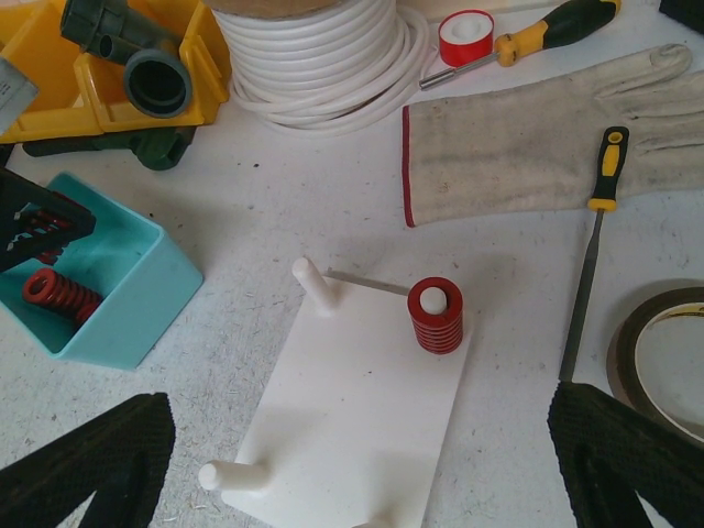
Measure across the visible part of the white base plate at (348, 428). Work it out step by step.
True span: about 12.0 cm
Edges: (265, 392), (443, 439)
Span in the image = sqrt((443 - 265)^2 + (439 - 392)^2) = 184 px
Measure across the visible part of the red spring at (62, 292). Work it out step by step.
True span: about 2.6 cm
Edges: (54, 311), (69, 279)
Span in the image = sqrt((69 - 54)^2 + (311 - 279)^2) = 35 px
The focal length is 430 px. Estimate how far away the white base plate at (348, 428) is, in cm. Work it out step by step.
Distance = focal length * true span / span in the image = 430 * 12.0 / 184 = 28.0 cm
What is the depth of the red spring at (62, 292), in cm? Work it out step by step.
Distance = focal length * true span / span in the image = 430 * 2.6 / 35 = 31.9 cm
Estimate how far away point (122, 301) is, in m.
0.293
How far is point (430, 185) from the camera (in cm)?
33.1
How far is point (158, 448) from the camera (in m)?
0.091
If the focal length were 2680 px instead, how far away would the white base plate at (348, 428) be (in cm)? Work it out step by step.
Distance = focal length * true span / span in the image = 2680 * 12.0 / 184 = 174.8 cm
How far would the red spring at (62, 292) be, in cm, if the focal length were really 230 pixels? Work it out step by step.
Distance = focal length * true span / span in the image = 230 * 2.6 / 35 = 17.1 cm
